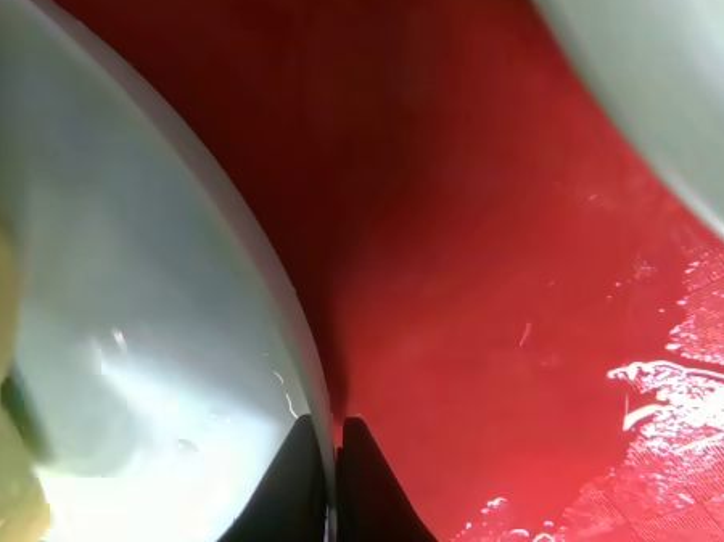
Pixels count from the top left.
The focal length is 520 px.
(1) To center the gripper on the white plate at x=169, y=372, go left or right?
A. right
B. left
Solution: B.
